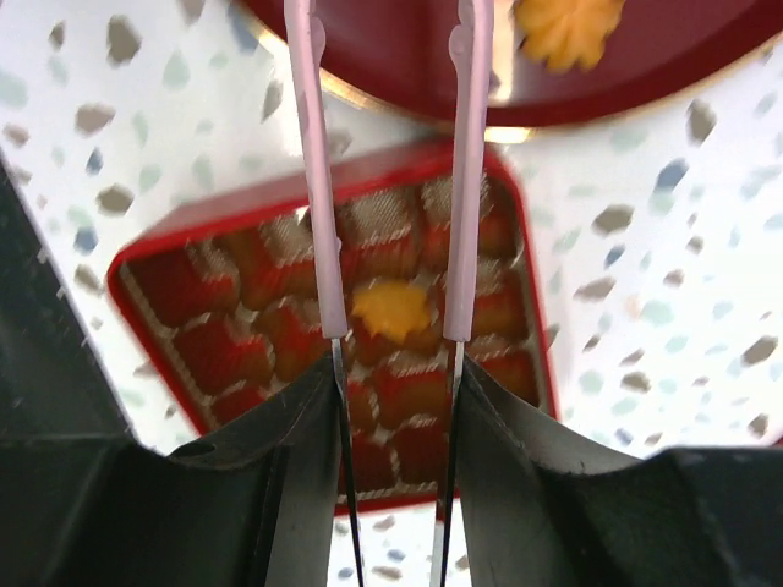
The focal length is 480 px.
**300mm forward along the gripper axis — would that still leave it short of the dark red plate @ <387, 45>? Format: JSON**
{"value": false}

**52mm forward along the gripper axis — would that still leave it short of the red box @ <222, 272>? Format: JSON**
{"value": true}

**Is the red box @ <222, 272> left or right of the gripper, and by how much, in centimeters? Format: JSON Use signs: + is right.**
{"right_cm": -9.1}

